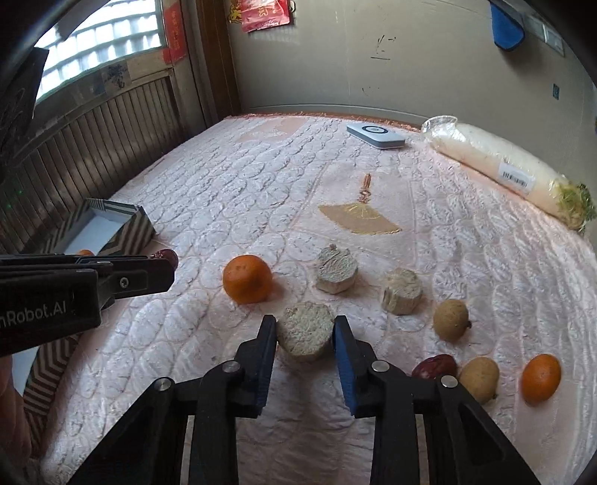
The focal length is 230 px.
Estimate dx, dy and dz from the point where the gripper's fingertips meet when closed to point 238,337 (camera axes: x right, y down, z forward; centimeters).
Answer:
(-3.9, 0.8, 0.4)

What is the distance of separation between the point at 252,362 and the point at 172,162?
41.3 cm

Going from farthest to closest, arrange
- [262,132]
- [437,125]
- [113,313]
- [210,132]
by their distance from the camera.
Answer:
1. [210,132]
2. [262,132]
3. [437,125]
4. [113,313]

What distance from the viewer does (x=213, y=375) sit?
0.07 m

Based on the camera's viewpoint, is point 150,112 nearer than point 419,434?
No

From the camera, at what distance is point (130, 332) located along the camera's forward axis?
0.447 feet

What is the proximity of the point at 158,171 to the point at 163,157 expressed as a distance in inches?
3.13

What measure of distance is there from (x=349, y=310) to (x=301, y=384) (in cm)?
5.4

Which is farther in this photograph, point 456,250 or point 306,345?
point 456,250

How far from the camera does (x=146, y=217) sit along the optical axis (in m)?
0.19

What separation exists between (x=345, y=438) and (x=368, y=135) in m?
0.36

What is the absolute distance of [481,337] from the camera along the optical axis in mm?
113

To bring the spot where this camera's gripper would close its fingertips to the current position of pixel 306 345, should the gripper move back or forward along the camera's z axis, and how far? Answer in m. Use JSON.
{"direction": "back", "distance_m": 0.019}

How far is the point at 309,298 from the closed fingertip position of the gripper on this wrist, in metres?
0.02

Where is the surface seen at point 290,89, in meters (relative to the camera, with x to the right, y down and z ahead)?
(-0.028, -0.542, 0.557)

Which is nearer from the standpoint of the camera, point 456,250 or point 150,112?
point 456,250

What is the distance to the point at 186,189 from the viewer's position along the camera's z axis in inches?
10.31

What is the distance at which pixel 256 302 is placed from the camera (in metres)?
0.15

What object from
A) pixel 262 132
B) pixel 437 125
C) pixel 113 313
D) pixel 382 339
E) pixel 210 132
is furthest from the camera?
pixel 210 132

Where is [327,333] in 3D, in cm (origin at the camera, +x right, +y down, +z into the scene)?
(1.4, 3.5, 11.3)

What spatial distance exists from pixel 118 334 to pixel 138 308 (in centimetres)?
2.9

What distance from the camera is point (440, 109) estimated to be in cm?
43.9

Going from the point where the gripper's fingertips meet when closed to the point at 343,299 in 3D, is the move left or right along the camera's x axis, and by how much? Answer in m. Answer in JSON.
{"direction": "right", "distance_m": 0.027}

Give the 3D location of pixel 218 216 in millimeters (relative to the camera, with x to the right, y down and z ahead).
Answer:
(-80, -47, 213)

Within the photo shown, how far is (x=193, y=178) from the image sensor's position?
28.0 cm

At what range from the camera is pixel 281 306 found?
0.14 meters

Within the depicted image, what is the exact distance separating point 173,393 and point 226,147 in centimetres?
38.9
